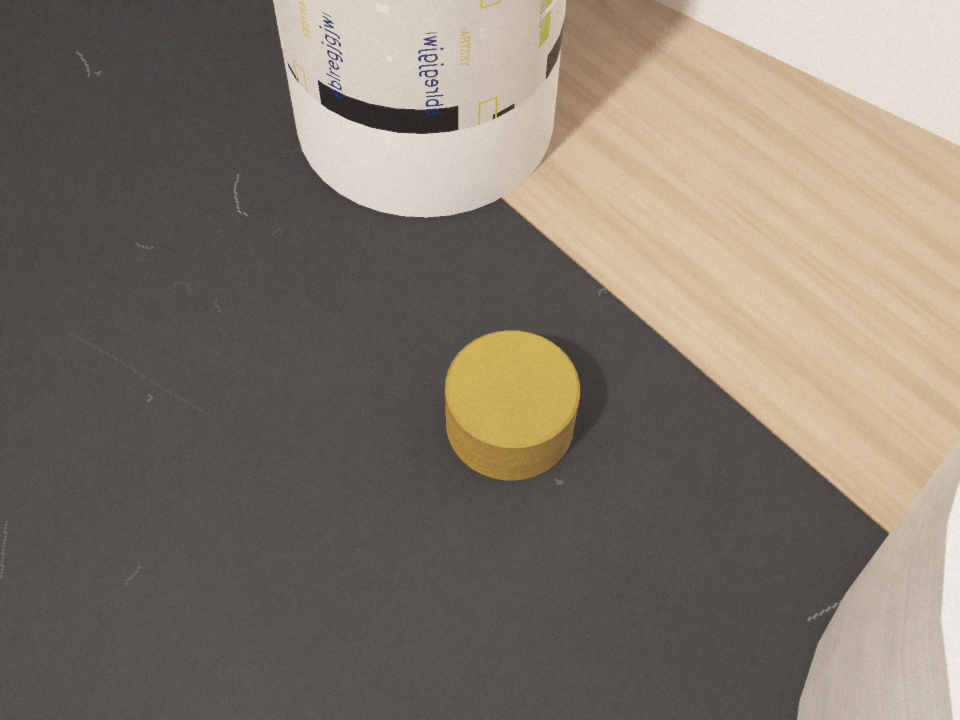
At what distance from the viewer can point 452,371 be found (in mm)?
324

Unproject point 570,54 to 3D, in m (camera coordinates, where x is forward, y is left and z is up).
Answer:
(0.416, -0.032, 0.109)

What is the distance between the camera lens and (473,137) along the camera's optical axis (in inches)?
13.78

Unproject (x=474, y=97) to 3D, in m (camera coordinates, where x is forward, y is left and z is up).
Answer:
(0.335, 0.002, 0.075)

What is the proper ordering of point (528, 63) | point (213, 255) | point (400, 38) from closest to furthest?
point (400, 38) < point (528, 63) < point (213, 255)

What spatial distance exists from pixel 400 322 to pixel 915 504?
0.16 m

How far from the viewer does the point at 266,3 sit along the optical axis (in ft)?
1.41

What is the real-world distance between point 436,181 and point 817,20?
0.471 feet

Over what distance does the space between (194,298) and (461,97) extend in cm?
10.4

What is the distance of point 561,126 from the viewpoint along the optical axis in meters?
0.40

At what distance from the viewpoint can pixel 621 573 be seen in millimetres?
319

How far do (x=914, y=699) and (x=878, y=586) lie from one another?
0.05m

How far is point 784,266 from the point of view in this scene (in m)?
0.37

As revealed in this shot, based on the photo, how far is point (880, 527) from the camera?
32.7cm

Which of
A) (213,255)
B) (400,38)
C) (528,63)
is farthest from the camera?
(213,255)

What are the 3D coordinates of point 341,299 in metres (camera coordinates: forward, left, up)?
(0.363, 0.043, 0.019)

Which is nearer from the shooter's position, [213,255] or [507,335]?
[507,335]

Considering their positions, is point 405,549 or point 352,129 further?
point 352,129

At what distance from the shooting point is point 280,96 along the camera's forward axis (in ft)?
1.33

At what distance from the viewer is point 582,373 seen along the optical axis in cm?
35.1

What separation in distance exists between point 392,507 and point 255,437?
0.150 ft

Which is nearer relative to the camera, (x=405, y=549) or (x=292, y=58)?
(x=405, y=549)

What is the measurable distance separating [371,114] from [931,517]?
0.20 m
